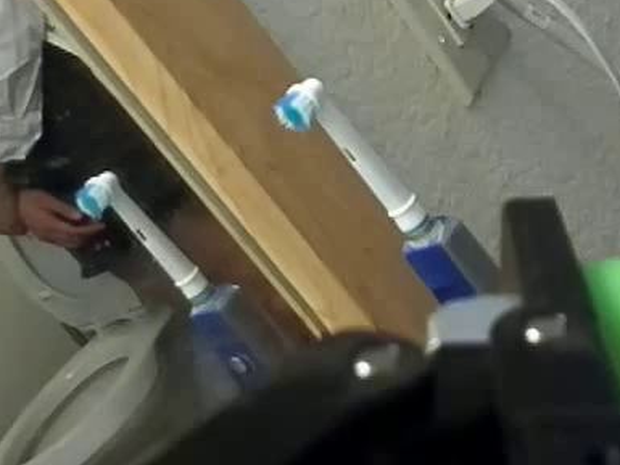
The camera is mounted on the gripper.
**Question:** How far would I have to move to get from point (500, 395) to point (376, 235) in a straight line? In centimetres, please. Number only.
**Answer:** 37.9

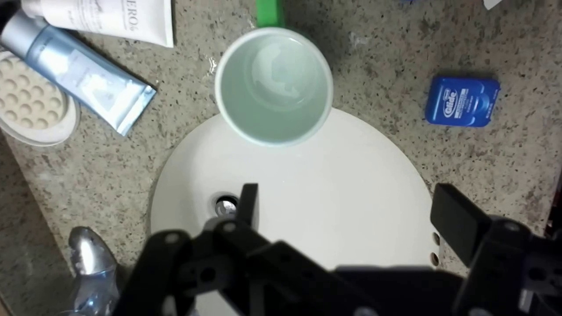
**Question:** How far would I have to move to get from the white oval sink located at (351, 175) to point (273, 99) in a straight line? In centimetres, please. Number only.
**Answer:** 11.9

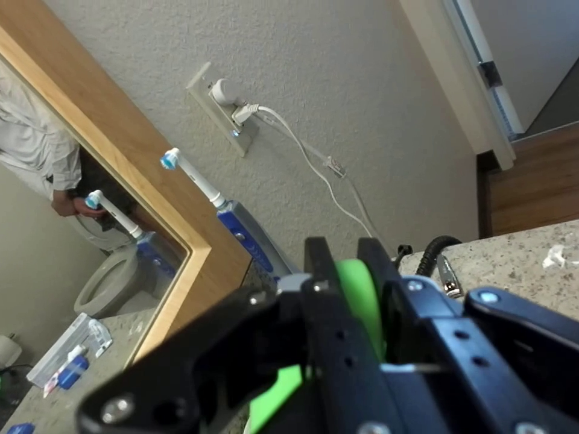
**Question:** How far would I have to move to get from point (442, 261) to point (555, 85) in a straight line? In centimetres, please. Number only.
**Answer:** 217.2

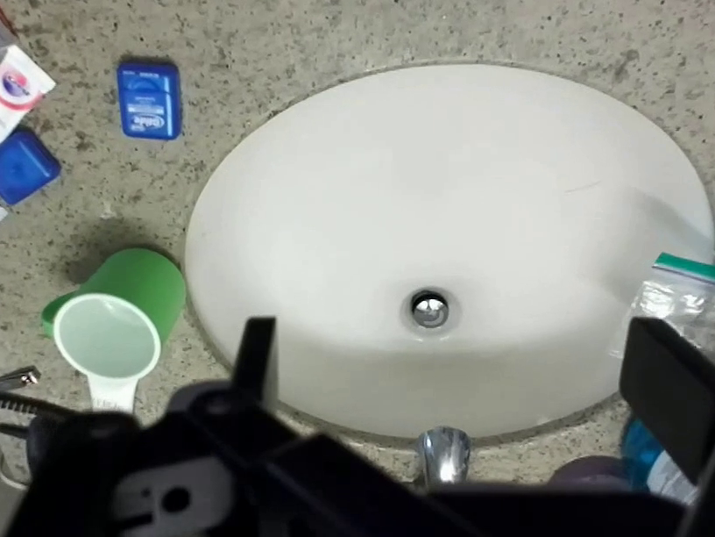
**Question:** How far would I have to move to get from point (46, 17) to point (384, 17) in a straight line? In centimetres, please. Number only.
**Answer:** 23.1

